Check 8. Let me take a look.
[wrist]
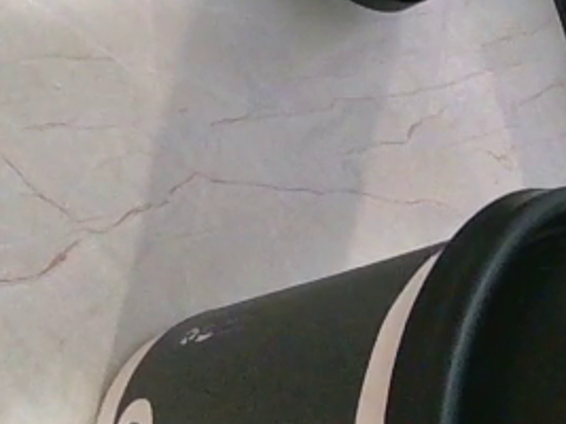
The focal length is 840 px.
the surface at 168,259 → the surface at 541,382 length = 13 cm.
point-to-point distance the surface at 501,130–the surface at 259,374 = 22 cm.
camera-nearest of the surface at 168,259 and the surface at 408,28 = The surface at 168,259.
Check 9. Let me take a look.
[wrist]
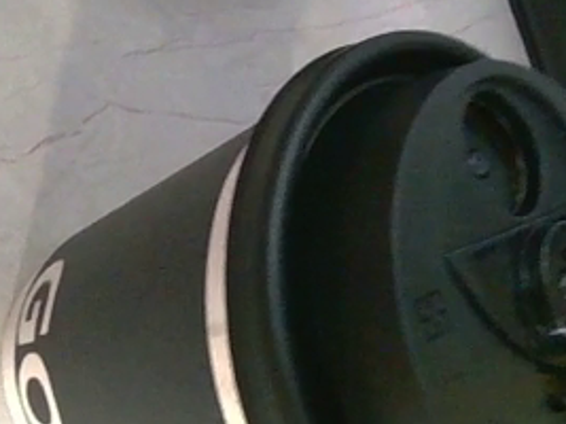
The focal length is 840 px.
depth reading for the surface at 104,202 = 21 cm.
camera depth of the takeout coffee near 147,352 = 13 cm.
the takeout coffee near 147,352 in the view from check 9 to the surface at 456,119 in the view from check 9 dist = 6 cm.
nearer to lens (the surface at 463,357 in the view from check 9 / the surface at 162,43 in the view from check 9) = The surface at 463,357 in the view from check 9.
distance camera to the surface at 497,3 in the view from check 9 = 36 cm.
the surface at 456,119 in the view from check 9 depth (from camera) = 11 cm.
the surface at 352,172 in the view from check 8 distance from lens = 26 cm.
